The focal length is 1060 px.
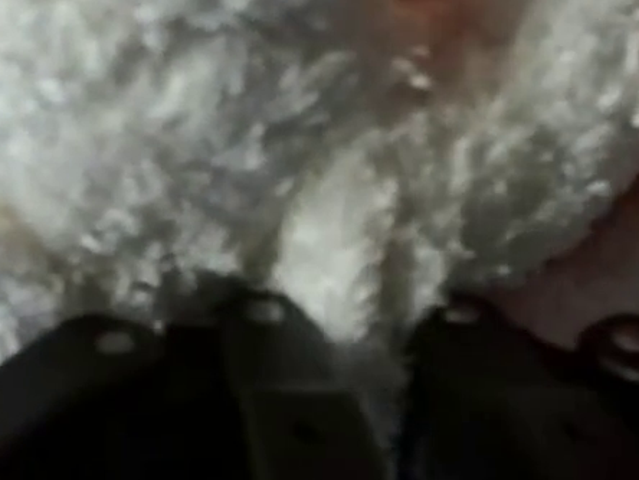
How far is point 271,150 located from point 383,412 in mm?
35

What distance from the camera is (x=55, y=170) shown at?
12.8 cm

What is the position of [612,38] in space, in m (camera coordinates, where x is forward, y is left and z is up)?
(0.137, -0.035, 0.025)

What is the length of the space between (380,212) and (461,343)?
0.062ft

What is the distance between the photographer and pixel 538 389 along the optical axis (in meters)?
0.112

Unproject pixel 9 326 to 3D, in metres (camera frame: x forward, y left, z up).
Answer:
(0.133, 0.040, -0.011)

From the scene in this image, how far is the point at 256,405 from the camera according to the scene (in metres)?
0.105

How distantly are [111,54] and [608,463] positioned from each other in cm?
6.6

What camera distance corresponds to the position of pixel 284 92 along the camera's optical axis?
0.421 feet

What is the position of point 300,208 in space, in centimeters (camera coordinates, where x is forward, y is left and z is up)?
(13.7, 0.3, 0.4)

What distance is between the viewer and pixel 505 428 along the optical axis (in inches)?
4.15

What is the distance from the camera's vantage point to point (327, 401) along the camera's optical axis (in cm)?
10.6

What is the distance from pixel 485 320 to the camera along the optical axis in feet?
0.437

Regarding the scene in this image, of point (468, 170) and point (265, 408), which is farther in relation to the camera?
point (468, 170)

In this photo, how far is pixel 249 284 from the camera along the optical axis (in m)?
0.137

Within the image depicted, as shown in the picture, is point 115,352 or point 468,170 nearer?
point 115,352

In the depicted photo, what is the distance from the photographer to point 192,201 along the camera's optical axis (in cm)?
13.2

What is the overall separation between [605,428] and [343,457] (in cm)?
2.5

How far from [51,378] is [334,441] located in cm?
3.1

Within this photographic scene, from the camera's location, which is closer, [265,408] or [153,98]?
[265,408]

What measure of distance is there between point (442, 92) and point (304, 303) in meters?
0.032
